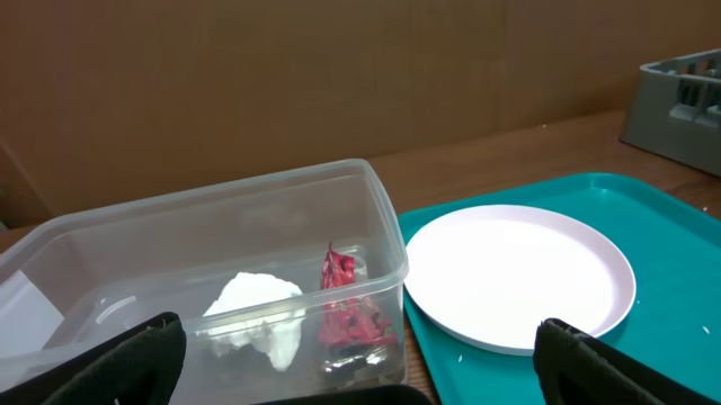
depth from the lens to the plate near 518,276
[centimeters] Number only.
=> 32.6
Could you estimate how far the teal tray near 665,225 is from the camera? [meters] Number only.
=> 0.360
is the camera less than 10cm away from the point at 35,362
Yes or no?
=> No
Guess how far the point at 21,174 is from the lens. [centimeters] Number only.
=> 58.0
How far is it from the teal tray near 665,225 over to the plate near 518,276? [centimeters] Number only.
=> 17.1
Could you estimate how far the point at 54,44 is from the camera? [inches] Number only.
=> 19.3
